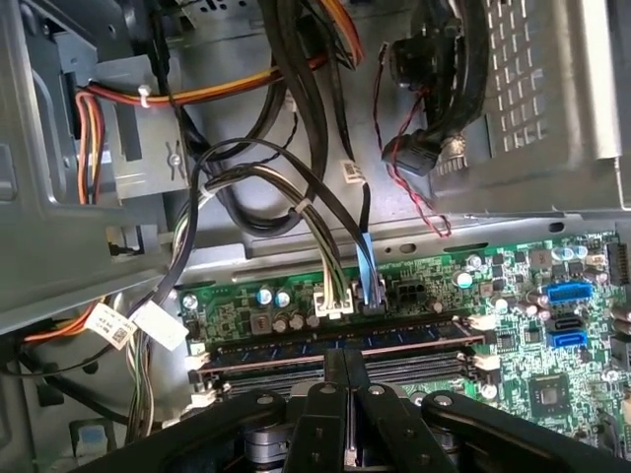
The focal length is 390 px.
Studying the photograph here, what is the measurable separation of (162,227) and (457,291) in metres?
0.166

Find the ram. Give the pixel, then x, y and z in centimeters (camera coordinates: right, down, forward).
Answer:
(414, 338), at (4.8, 4.7, 18.8)

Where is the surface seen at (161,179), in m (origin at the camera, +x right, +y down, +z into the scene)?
(-0.068, -0.027, 0.171)

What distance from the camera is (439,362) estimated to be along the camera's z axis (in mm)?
210

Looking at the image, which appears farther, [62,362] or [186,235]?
[62,362]

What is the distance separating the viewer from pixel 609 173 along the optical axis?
0.268ft

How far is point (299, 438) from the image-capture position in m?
0.082

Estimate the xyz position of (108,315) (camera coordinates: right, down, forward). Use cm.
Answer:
(-10.0, 3.6, 18.8)

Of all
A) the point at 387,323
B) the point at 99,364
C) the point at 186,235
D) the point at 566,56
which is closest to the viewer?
the point at 566,56

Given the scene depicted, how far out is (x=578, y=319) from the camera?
204 mm

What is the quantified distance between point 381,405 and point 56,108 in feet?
0.722

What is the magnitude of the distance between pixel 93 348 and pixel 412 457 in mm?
217

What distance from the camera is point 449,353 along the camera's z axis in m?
0.210

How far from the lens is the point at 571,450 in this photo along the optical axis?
8.0cm

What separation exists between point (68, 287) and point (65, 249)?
0.53 inches

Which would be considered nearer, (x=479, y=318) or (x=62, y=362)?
(x=479, y=318)

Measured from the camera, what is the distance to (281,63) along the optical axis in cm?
14.9

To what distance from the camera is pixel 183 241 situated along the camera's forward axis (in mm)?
179
